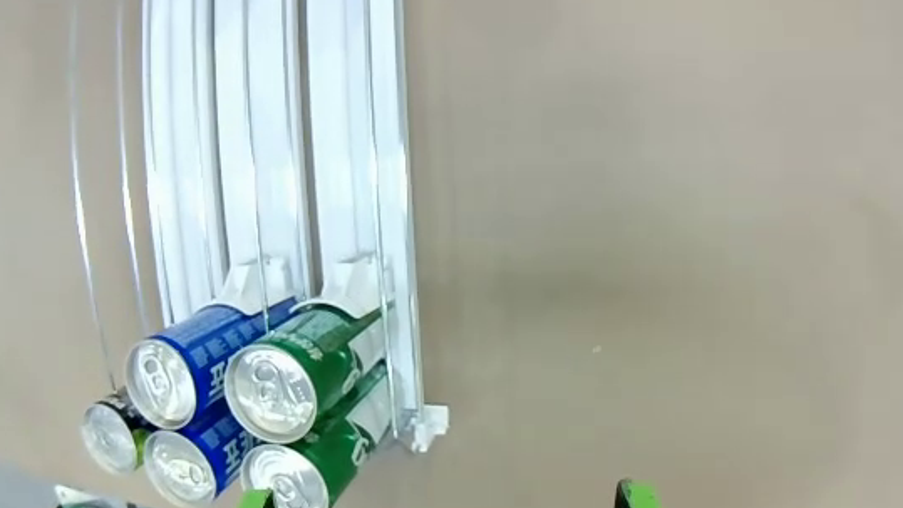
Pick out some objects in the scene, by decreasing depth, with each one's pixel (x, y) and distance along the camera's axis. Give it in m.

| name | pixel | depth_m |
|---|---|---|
| blue soda can | [173, 376] | 0.298 |
| green soda can | [277, 386] | 0.282 |

